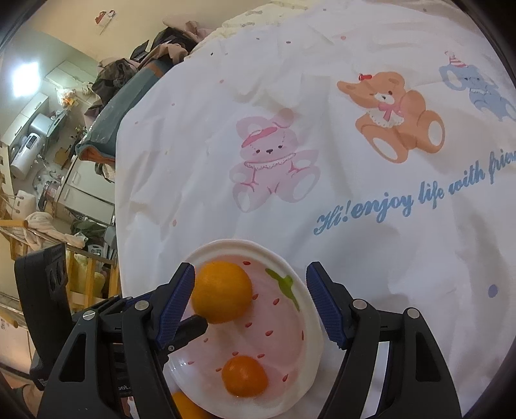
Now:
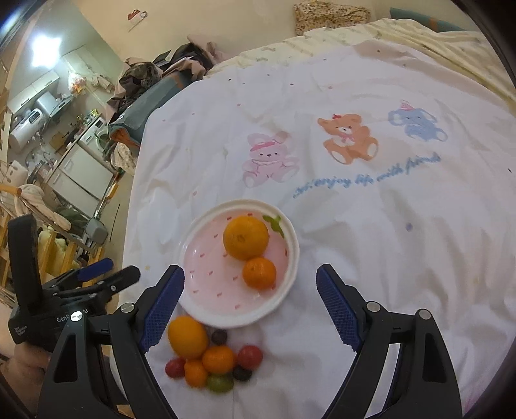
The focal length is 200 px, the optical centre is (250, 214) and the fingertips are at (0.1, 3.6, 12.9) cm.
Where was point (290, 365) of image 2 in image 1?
out of view
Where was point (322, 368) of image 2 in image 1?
out of view
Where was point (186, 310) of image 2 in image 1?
[182, 388]
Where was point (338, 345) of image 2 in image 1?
out of view
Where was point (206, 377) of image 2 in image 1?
out of view
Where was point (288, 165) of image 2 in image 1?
[301, 166]
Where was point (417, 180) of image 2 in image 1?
[505, 196]
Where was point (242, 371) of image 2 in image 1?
out of view
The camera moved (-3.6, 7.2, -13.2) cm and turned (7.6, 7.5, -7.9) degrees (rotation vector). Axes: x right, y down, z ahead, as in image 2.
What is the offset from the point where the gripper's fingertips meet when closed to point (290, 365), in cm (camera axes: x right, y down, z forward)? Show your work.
In image 1: out of view, so can't triangulate
Depth ≈ 17.1 cm
Right of the camera ≈ 4.5 cm
Down from the camera ≈ 16.7 cm
From the fingertips = (right, down, depth) − fingertips = (4.5, 16.7, 17.1) − (0.1, 3.6, 12.9) = (4.4, 13.1, 4.2) cm
If I closed now, would that point be between the fingertips? no
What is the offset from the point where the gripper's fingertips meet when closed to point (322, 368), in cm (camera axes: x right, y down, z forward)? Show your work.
In image 1: out of view, so can't triangulate
Depth ≈ 15.2 cm
Right of the camera ≈ 7.5 cm
Down from the camera ≈ 16.1 cm
From the fingertips = (right, down, depth) − fingertips = (7.5, 16.1, 15.2) − (0.1, 3.6, 12.9) = (7.4, 12.5, 2.3) cm
If I closed now, would that point be between the fingertips? no
